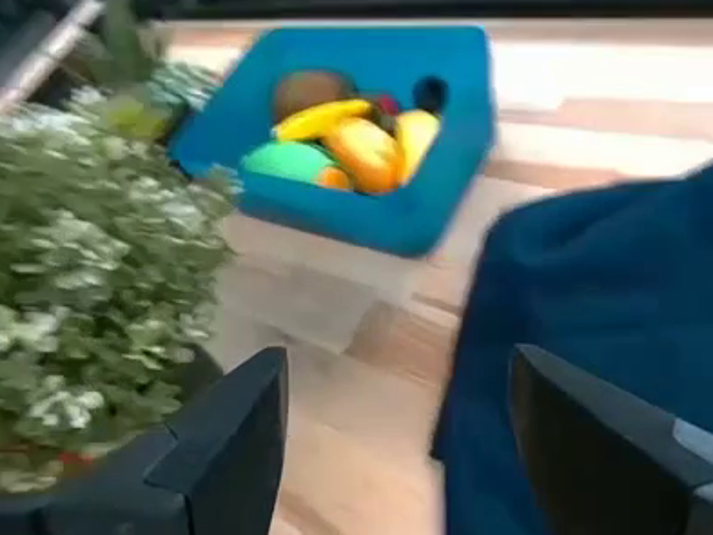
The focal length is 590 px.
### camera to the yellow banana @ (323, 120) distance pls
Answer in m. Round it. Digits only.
0.38

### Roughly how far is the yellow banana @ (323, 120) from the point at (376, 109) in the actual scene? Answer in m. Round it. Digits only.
0.03

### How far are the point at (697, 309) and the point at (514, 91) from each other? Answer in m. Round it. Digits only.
0.19

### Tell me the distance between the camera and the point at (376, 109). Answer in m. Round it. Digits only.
0.38

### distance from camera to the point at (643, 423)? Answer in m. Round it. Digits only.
0.07

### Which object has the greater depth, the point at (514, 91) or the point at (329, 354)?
point at (514, 91)

